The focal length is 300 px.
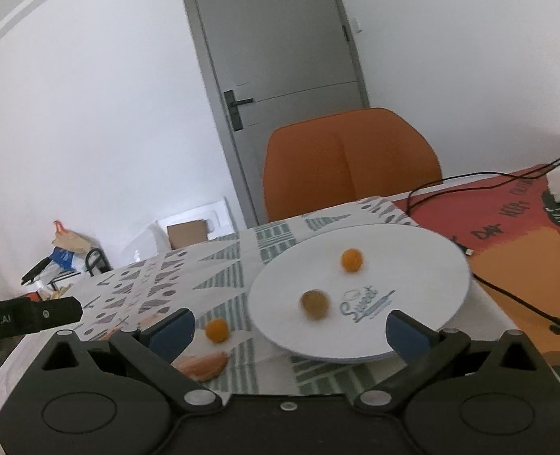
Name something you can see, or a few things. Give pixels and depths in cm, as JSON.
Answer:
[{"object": "small orange fruit", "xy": [351, 260], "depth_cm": 31.8}]

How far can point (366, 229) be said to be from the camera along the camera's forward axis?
0.348m

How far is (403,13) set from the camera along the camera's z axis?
36.13 inches

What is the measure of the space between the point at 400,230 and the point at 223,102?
151.1cm

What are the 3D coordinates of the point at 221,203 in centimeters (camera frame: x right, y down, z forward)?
(-34.5, -14.5, 175.0)

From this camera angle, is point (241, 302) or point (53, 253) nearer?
point (241, 302)

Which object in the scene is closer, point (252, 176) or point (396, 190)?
point (396, 190)

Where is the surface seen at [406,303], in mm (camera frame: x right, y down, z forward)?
(117, 70, 256)

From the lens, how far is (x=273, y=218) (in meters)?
0.715

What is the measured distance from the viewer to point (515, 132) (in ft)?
2.037

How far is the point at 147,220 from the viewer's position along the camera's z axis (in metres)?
1.766

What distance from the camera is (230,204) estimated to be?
1783mm

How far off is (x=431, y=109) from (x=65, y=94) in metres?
2.093

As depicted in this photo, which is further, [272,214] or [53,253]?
[53,253]

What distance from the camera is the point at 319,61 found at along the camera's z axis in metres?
1.538

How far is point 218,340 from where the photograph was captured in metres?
0.280

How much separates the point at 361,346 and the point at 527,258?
0.768 ft

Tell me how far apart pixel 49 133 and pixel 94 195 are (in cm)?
58.2
